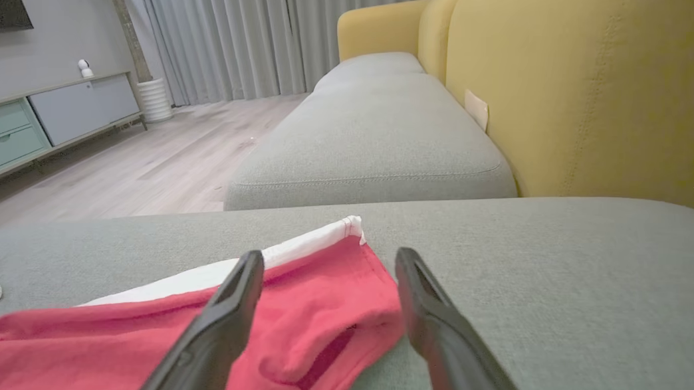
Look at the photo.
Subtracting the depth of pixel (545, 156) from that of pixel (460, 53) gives 0.66 m.
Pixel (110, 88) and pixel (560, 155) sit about 3.07 m from each other.
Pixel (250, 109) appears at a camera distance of 3.25 m.
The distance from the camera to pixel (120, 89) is 2.64 m.
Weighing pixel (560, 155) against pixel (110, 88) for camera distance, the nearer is pixel (560, 155).
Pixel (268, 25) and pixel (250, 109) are 0.99 m apart.
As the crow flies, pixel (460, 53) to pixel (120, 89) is 2.69 m.
